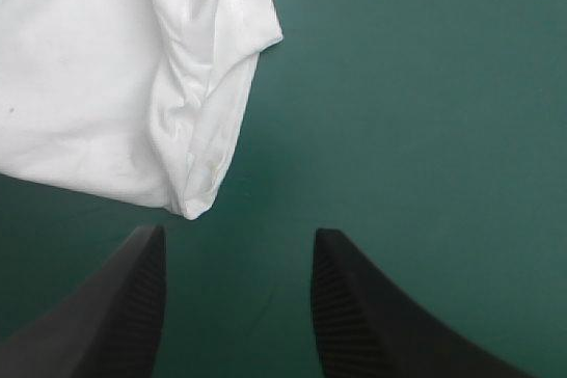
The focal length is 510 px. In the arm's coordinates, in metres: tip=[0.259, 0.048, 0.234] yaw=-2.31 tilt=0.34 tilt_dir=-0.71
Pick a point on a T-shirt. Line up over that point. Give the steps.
T-shirt: at (196, 199)
Where the gripper would land: (237, 184)
Offset right in the image ≈ -0.021 m
Offset up in the image ≈ -0.007 m
Image right, in the arm's axes = (cos(yaw), sin(yaw)) = (cos(-2.31), sin(-2.31)) = (-0.674, -0.739)
Image up, in the arm's axes = (-sin(yaw), cos(yaw)) = (0.739, -0.674)
Move = offset right × image right + offset up × image up = -0.021 × (-0.674, -0.739) + (-0.007) × (0.739, -0.674) = (0.009, 0.020) m
Target = tip + move = (0.259, 0.048) + (0.009, 0.020) = (0.268, 0.068) m
Distance to move = √(0.009² + 0.020²) = 0.022 m
Lined up to begin with (within 0.02 m)? 0.022 ≥ 0.02, so no
